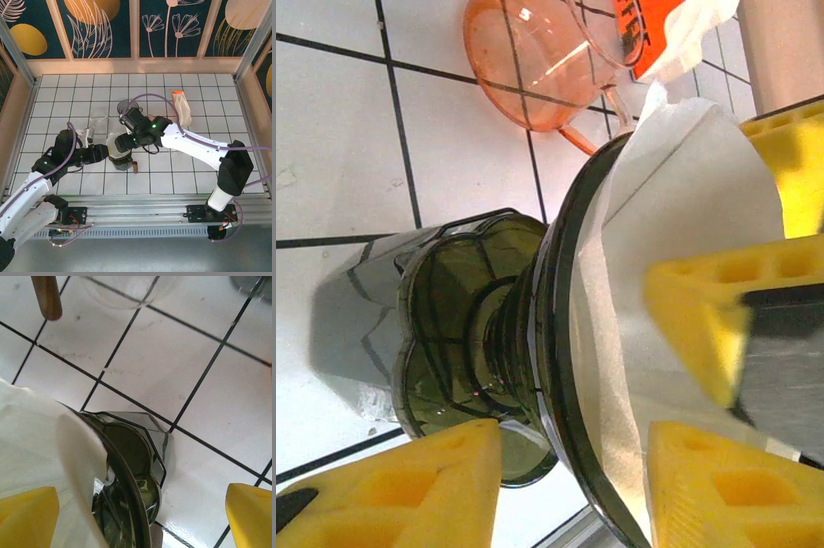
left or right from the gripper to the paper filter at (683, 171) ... right
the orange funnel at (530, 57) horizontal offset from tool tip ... 1.2 in to the left
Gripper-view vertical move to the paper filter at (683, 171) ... up
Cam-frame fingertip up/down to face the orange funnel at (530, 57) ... up
